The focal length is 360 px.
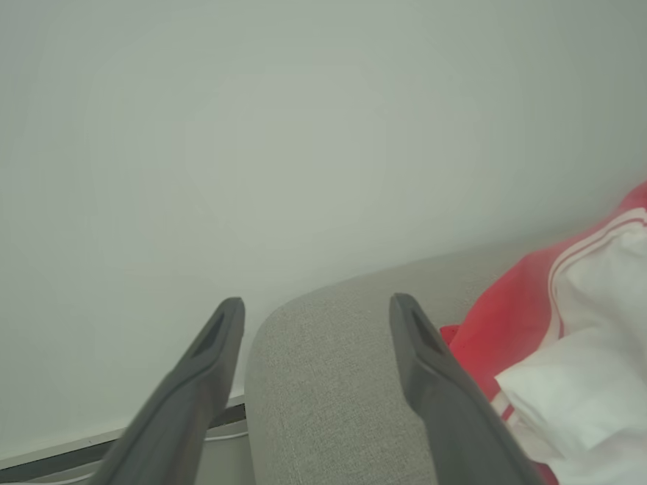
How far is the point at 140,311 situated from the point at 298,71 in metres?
0.413

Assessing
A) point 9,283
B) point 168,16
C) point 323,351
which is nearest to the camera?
point 323,351

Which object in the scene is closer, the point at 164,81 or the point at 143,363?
the point at 164,81

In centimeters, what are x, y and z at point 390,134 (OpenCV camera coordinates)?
(9.2, -15.1, 52.6)

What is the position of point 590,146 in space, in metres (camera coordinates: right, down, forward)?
(0.435, -0.157, 0.611)

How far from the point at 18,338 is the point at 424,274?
1.917ft

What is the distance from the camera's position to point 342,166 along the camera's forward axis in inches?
20.82

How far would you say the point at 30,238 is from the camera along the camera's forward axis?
45.1 cm

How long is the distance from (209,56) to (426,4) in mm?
269

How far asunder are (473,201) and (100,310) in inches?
24.16

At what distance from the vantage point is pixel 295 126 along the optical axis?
0.484m

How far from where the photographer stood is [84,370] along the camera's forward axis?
1.841 feet

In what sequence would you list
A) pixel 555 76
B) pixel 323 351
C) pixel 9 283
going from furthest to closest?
pixel 555 76 > pixel 9 283 > pixel 323 351

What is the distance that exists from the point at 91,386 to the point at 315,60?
613 mm

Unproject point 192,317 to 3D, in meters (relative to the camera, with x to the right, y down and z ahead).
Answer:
(-0.214, 0.122, 0.574)

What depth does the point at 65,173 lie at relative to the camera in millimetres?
432

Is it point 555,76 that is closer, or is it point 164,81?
point 164,81

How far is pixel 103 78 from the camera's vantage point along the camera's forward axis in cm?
40.4

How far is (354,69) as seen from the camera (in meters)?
0.473

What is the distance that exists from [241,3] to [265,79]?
7.9 cm

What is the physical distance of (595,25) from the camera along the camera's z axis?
1.738 ft

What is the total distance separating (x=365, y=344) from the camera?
312 mm

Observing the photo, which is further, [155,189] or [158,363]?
[158,363]
